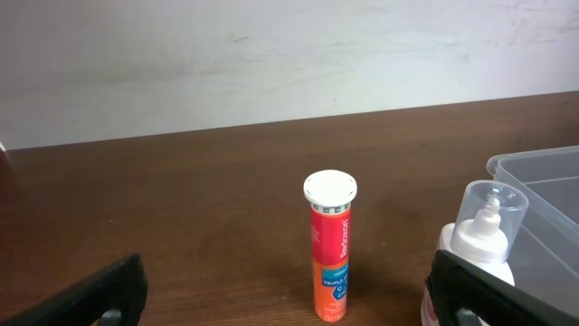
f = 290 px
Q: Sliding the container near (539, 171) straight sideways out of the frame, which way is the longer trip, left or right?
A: left
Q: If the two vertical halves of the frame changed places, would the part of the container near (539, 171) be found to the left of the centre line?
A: yes
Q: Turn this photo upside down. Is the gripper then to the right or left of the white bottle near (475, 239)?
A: right
